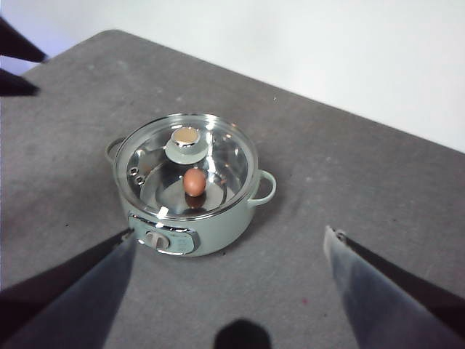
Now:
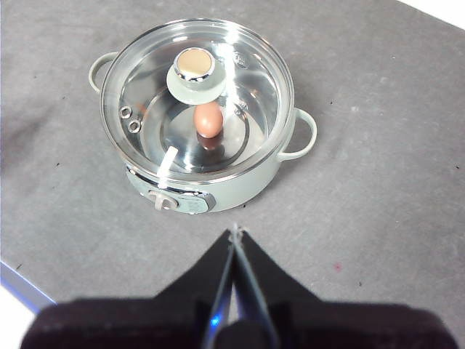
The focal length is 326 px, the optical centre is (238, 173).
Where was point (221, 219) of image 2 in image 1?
[203, 265]
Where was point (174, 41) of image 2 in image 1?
[172, 128]
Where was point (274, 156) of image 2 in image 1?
[245, 202]
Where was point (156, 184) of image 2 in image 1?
[154, 224]
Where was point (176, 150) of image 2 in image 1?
[167, 209]
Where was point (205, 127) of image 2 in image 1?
[192, 188]
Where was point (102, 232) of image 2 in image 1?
hidden
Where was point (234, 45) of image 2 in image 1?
[212, 130]
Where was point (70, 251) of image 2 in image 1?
hidden
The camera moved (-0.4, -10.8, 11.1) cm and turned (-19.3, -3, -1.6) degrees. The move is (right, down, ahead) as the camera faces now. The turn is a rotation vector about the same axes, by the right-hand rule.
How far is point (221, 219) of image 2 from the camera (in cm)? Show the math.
Same point in image 1: (203, 265)
Lens distortion: small
Corrected for the turn = (203, 265) rotated by (19.3, 3, 1.6) degrees = (220, 152)
Shift in y = 152 − 219 = -67 px
Pixels from centre = 152 − 173 = -21 px
Depth = (focal length × move down − pixels from centre × move ahead) ÷ shift = (326 × (-10.8) − (-21) × 11.1) ÷ (-67) = (-3520.8 − (-233.1)) ÷ (-67) = -3287.7 ÷ (-67) = 49.1 cm
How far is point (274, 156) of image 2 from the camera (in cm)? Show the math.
Same point in image 1: (245, 202)
Lens distortion: small
Corrected for the turn = (245, 202) rotated by (19.3, 3, 1.6) degrees = (263, 91)
Shift in y = 91 − 156 = -65 px
Pixels from centre = 91 − 173 = -82 px
Depth = (focal length × move down − pixels from centre × move ahead) ÷ shift = (326 × (-10.8) − (-82) × 11.1) ÷ (-65) = (-3520.8 − (-910.2)) ÷ (-65) = -2610.6 ÷ (-65) = 40.2 cm
